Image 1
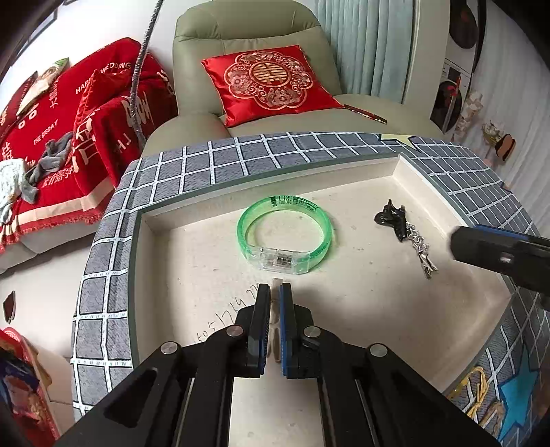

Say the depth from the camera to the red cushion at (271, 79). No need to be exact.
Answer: The camera is 58 cm from the red cushion at (271, 79).
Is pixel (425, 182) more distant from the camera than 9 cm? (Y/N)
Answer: Y
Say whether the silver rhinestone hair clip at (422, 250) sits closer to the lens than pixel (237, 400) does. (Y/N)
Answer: N
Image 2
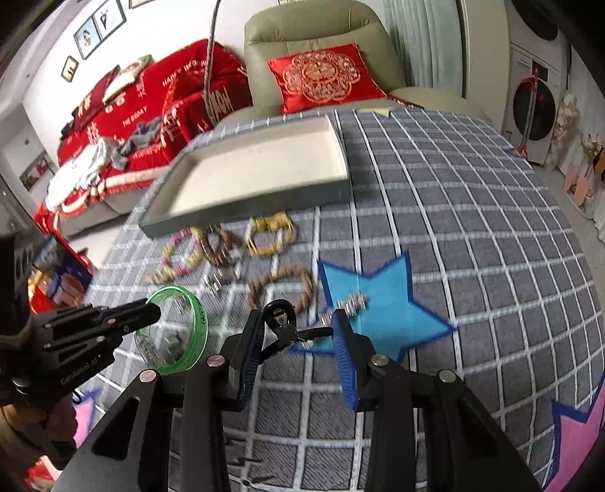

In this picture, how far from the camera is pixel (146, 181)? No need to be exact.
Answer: About 101 cm from the camera.
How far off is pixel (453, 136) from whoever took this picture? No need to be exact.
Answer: That's 31 cm.
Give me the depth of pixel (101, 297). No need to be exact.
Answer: 26 cm or so.
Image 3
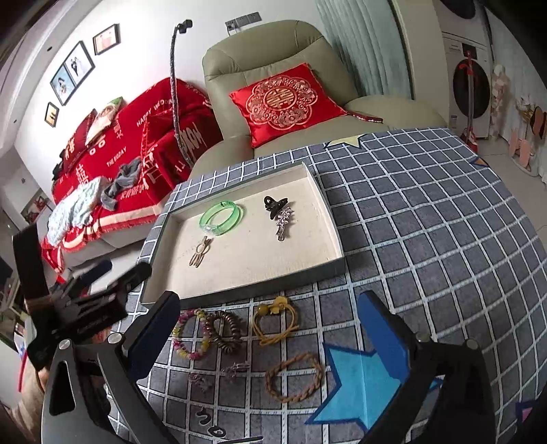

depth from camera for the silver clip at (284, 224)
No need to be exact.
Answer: Depth: 30 cm.
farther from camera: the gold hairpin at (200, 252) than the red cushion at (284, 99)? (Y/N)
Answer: N
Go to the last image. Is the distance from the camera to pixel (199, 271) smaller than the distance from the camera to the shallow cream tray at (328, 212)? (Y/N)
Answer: N
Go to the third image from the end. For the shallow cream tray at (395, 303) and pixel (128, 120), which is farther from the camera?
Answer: My answer is pixel (128, 120).
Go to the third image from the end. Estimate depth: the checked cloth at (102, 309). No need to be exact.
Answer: Estimated at 13 cm.
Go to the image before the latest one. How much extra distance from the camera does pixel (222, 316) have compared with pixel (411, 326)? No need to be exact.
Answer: Looks like 4 cm.
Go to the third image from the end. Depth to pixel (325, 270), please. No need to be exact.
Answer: Roughly 15 cm from the viewpoint.
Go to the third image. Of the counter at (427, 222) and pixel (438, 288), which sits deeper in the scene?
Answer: The farther one is the counter at (427, 222).
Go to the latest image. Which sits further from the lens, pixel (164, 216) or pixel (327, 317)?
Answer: My answer is pixel (164, 216).
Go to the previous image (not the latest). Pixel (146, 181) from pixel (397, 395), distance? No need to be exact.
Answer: Best guess: 134 cm.
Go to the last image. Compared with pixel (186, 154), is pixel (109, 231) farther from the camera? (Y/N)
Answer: Y
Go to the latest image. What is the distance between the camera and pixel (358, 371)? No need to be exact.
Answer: It's about 15 cm away.
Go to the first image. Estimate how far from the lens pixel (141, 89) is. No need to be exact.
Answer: That's 66 cm.
